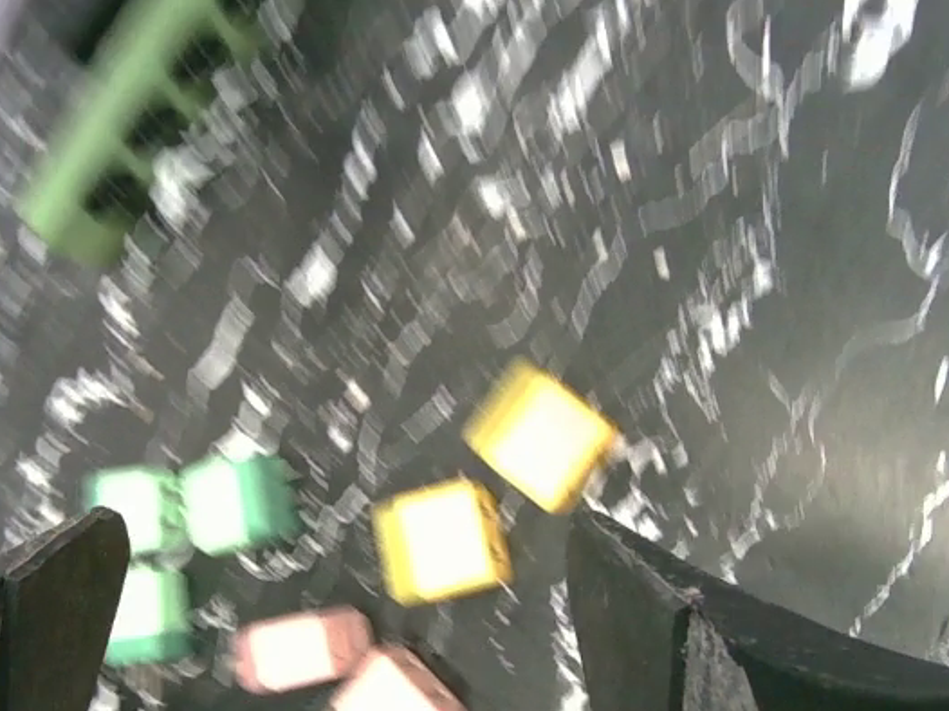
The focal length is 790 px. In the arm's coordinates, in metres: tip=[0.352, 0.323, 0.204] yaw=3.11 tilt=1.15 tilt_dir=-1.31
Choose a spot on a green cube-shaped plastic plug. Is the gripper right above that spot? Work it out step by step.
Green cube-shaped plastic plug: pixel (235, 489)
Spot straight below the gripper: (616, 554)
Offset right in the image ≈ -0.170 m
Offset up in the image ≈ 0.035 m
Image right, in the arm's axes = (cos(yaw), sin(yaw)) = (cos(3.11), sin(3.11)) = (-1.000, 0.032)
Image up, in the arm's axes = (-sin(yaw), cos(yaw)) = (-0.032, -1.000)
Move = offset right · image right + offset up · image up = -0.170 · (-1.000, 0.032) + 0.035 · (-0.032, -1.000) = (0.169, -0.040) m
Goal = tip + move = (0.352, 0.323) + (0.169, -0.040) = (0.521, 0.283) m
Distance to move = √(0.169² + (-0.040)²) = 0.174 m
Lined up (within 0.02 m)? 0.174 ≥ 0.02, so no
